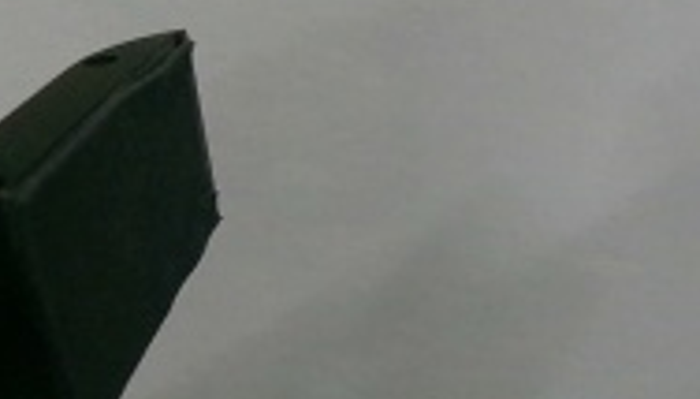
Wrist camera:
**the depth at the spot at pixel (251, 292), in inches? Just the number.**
5.4

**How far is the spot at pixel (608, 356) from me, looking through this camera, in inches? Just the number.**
4.9

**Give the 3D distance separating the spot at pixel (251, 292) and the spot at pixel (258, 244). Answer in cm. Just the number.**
0.8

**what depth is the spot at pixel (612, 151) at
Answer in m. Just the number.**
0.140

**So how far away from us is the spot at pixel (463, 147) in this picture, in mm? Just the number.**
144

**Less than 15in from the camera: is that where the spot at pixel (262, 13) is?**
Yes

